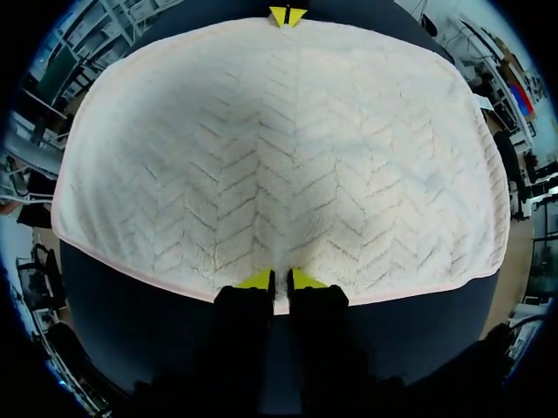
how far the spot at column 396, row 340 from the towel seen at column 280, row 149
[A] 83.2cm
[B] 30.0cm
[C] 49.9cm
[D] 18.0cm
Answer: [D] 18.0cm
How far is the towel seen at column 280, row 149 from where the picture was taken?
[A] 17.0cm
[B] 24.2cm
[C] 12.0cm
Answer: [C] 12.0cm
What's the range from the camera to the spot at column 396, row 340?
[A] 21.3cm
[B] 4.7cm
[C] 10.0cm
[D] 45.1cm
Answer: [C] 10.0cm
